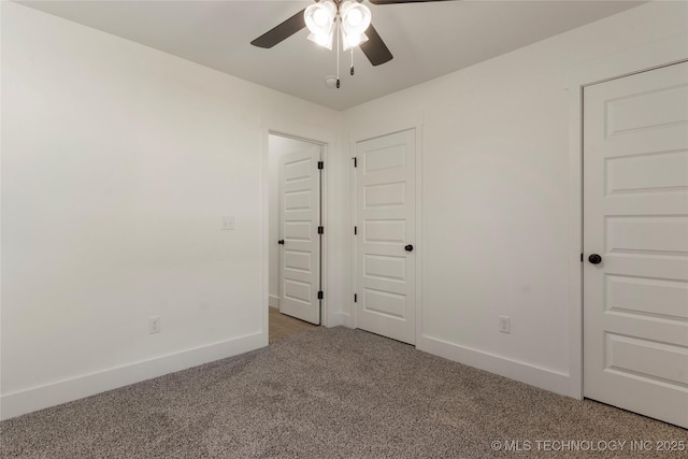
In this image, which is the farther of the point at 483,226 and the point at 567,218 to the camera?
the point at 483,226

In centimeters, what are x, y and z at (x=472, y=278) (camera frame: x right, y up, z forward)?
(106, -41, 269)

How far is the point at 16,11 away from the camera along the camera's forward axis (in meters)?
1.96

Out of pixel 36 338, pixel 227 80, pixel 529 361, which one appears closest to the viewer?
pixel 36 338

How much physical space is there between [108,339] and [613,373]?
3.34 m

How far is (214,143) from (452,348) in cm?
269

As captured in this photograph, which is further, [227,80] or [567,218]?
[227,80]

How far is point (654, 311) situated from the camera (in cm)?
192

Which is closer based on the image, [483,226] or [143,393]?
[143,393]

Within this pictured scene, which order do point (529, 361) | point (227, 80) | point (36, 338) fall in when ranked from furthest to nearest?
1. point (227, 80)
2. point (529, 361)
3. point (36, 338)

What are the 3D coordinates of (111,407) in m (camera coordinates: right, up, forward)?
(-1.45, -1.11, 2.04)

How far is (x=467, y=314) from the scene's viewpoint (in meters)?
2.73

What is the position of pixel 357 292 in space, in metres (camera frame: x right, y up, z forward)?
(0.15, -0.70, 3.62)

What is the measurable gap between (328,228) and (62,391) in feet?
8.21

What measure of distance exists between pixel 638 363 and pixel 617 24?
6.82 feet

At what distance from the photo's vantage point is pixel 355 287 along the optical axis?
364 cm

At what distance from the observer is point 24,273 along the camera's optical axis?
1.98 m

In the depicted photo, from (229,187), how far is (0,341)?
1.73m

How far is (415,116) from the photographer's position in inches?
120

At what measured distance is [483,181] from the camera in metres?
2.62

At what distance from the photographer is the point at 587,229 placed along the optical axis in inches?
84.0

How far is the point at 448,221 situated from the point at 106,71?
281 centimetres

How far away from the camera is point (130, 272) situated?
2.36 m
